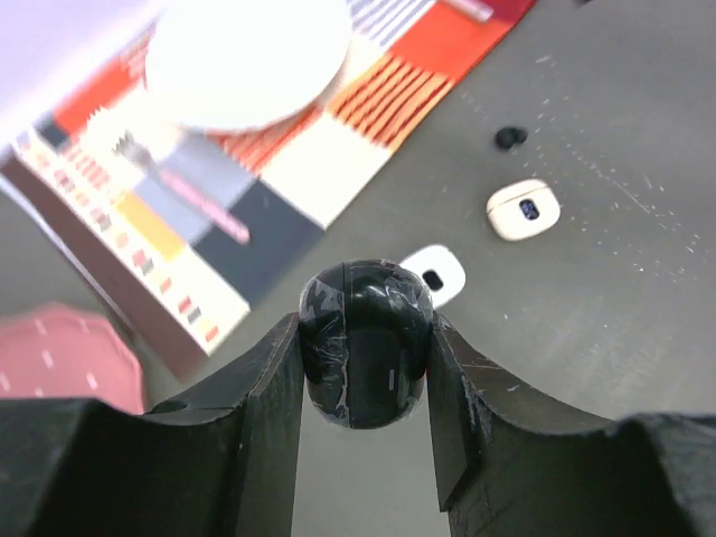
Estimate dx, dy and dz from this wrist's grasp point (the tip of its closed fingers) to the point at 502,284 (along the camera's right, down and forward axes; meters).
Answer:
(0.110, -0.007, 0.200)

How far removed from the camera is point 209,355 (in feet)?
1.187

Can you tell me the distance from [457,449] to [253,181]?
14.25 inches

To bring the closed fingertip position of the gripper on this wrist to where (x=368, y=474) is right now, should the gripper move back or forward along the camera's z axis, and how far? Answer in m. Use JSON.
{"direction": "forward", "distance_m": 0.167}

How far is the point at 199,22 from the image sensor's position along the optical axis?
452 mm

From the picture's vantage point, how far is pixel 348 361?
0.389ft

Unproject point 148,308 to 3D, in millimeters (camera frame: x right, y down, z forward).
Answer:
(-191, 35, 385)

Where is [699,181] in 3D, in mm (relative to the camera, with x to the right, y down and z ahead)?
(276, -72, 354)

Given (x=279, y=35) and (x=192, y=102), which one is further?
(x=279, y=35)

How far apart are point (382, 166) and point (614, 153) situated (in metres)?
0.201

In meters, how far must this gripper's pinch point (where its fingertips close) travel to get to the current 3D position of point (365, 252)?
0.228

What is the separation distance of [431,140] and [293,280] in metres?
0.180

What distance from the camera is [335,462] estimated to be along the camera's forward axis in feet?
1.057

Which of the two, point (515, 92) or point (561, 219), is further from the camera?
point (515, 92)

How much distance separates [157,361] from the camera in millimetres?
366

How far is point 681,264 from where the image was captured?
1.097 feet

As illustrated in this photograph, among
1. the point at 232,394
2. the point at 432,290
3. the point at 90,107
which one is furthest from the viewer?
the point at 90,107

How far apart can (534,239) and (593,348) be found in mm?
95

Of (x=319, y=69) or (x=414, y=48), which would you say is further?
(x=414, y=48)

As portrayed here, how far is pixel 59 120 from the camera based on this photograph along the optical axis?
465 millimetres

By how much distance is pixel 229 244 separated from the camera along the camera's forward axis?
0.394m

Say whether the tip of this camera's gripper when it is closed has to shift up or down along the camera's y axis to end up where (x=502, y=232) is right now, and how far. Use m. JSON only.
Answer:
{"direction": "up", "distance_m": 0.049}

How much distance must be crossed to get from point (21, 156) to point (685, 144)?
2.094ft

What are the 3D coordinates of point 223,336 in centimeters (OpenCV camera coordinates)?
(-11.7, 5.6, 36.4)

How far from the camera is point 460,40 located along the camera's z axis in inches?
16.97

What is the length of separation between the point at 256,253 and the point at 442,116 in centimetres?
21.4

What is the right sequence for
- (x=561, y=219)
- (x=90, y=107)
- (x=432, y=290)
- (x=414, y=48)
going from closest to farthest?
(x=432, y=290) → (x=561, y=219) → (x=414, y=48) → (x=90, y=107)
